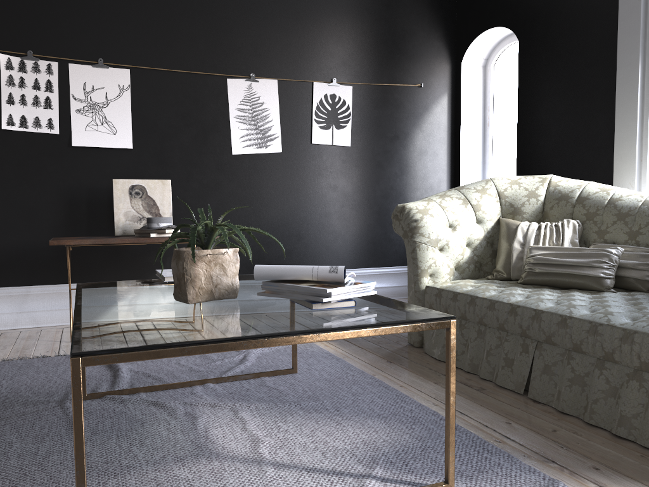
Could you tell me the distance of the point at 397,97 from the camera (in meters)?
5.60

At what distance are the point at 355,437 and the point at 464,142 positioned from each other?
4.31m

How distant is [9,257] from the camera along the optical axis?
4356 mm

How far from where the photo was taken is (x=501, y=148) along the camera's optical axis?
576 cm

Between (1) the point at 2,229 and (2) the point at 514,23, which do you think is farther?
(2) the point at 514,23

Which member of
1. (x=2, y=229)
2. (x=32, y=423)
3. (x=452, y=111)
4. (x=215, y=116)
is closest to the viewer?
(x=32, y=423)

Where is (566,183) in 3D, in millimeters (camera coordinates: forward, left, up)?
(3751, -1618, 475)

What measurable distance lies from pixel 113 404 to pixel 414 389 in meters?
1.44

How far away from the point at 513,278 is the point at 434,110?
2.81m

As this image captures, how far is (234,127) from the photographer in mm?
4977

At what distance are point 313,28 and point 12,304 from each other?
3495mm

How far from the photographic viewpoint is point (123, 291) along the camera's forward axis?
2348 millimetres

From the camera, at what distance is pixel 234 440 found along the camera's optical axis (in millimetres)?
2189

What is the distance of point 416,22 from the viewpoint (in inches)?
222

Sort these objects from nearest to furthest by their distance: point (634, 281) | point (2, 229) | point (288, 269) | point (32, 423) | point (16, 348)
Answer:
point (288, 269)
point (32, 423)
point (634, 281)
point (16, 348)
point (2, 229)

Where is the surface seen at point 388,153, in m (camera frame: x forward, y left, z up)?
(5.60, -0.63, 1.01)

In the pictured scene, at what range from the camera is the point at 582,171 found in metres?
4.42

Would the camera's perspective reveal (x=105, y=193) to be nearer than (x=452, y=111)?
Yes

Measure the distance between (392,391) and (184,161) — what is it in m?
2.97

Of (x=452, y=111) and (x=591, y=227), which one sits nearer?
(x=591, y=227)

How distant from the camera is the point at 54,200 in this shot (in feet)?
14.6

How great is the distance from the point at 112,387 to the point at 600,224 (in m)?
2.97

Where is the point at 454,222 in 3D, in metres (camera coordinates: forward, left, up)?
(3.73, -0.87, 0.22)
